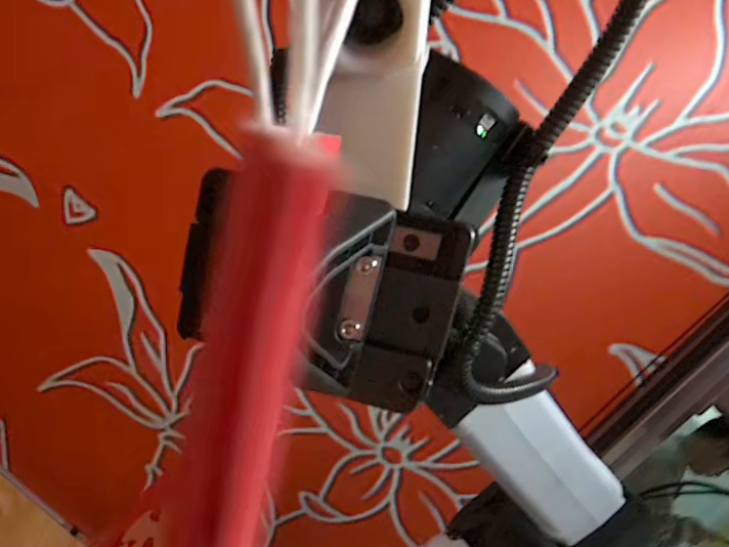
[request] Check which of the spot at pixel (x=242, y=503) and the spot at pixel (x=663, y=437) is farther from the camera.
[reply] the spot at pixel (x=663, y=437)
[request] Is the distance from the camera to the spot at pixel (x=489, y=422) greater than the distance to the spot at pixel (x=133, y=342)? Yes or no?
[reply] no
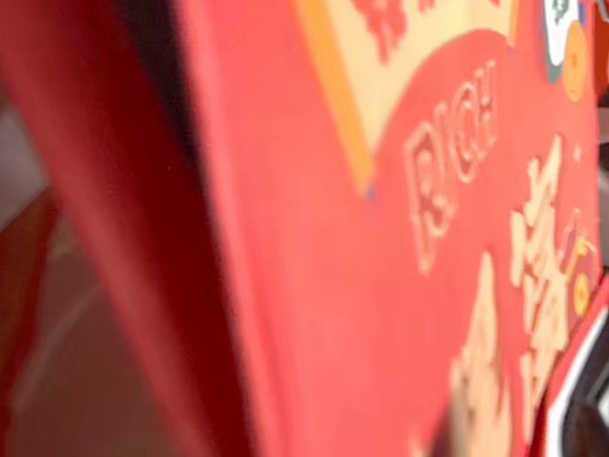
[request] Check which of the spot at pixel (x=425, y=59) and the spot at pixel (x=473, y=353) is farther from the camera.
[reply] the spot at pixel (x=473, y=353)
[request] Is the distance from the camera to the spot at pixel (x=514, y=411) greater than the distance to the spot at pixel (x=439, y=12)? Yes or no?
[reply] yes
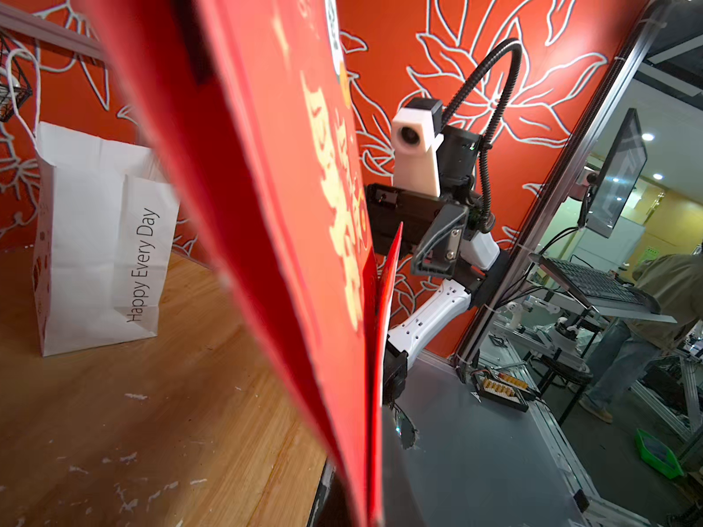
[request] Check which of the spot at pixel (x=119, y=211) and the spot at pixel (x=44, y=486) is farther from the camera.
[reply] the spot at pixel (x=119, y=211)
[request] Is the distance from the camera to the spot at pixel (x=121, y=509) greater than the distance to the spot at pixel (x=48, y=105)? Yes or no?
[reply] no
